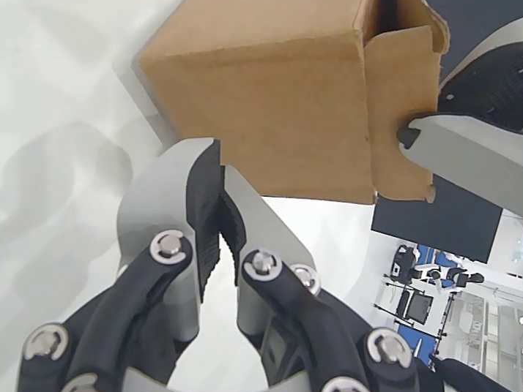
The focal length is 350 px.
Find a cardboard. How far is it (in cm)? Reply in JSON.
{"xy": [302, 58], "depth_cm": 10.9}
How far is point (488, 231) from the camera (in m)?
0.952
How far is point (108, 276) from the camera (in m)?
0.154
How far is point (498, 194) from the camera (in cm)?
10.1
